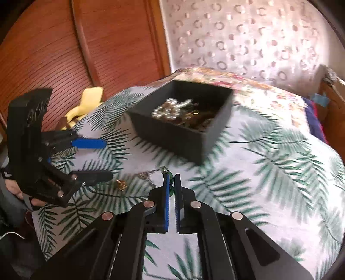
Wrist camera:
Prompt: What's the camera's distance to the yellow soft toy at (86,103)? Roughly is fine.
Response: 53 centimeters

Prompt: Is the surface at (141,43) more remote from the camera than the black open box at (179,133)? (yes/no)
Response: yes

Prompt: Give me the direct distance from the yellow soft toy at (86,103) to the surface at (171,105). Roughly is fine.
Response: 54 centimeters

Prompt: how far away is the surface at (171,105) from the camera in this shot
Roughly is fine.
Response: 22 centimeters

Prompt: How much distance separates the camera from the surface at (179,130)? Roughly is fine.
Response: 15 centimeters

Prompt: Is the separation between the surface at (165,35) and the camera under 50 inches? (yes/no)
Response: no

